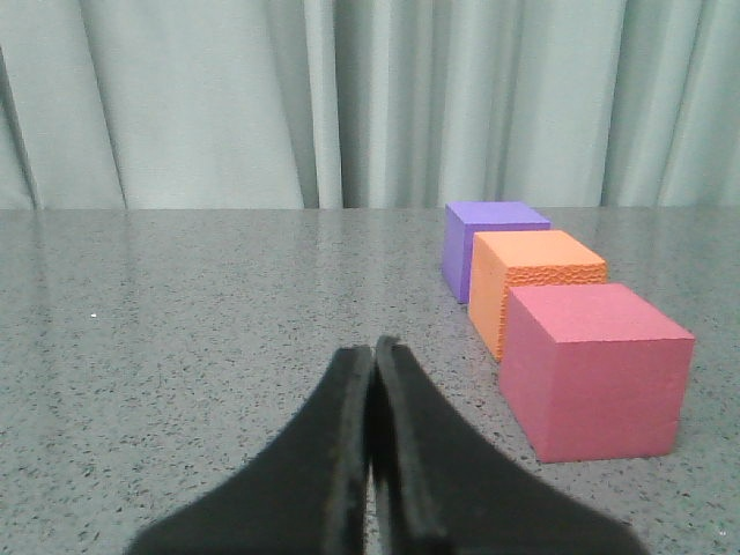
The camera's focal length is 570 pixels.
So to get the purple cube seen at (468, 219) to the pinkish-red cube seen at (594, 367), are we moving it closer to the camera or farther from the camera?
Closer.

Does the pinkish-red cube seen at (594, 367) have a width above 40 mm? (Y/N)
Y.

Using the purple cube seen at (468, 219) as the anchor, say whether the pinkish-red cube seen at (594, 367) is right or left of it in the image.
Right.

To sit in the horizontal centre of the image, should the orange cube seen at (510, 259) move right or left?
Left.

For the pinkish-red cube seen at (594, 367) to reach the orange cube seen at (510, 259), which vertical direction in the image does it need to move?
Up.

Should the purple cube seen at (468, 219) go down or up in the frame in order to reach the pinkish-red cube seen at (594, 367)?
Down.

